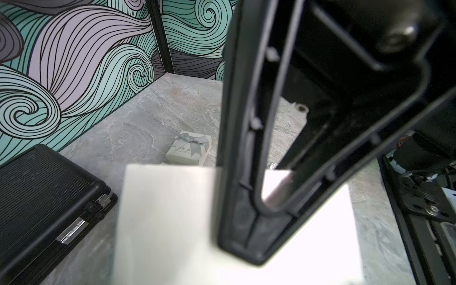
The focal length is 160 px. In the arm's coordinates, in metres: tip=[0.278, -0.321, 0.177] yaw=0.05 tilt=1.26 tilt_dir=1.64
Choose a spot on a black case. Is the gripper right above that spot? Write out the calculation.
Black case: at (56, 200)
Going straight down, the gripper lands at: (225, 235)
Gap right in the picture ≈ -0.262 m
Gap up in the picture ≈ 0.084 m
Picture right, in the arm's axes = (cos(yaw), sin(yaw)) = (cos(0.05), sin(0.05)) = (0.999, 0.050)
Picture up, in the arm's axes = (-sin(yaw), cos(yaw)) = (-0.050, 0.999)
Move = gap right × picture right + gap up × picture up = -0.262 × (0.999, 0.050) + 0.084 × (-0.050, 0.999) = (-0.266, 0.071) m
Target = tip + move = (0.278, -0.321) + (-0.266, 0.071) = (0.012, -0.250) m
Length of the move = √((-0.266)² + 0.071²) = 0.275 m
Lined up (within 0.02 m)? 0.275 ≥ 0.02, so no
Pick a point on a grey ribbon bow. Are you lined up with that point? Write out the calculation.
Grey ribbon bow: at (186, 139)
Going straight down, the gripper lands at: (225, 235)
Gap right in the picture ≈ -0.093 m
Gap up in the picture ≈ 0.225 m
Picture right, in the arm's axes = (cos(yaw), sin(yaw)) = (cos(0.05), sin(0.05)) = (0.999, 0.050)
Picture up, in the arm's axes = (-sin(yaw), cos(yaw)) = (-0.050, 0.999)
Move = gap right × picture right + gap up × picture up = -0.093 × (0.999, 0.050) + 0.225 × (-0.050, 0.999) = (-0.104, 0.220) m
Target = tip + move = (0.278, -0.321) + (-0.104, 0.220) = (0.174, -0.101) m
Length of the move = √((-0.104)² + 0.220²) = 0.243 m
Lined up (within 0.02 m)? 0.243 ≥ 0.02, so no
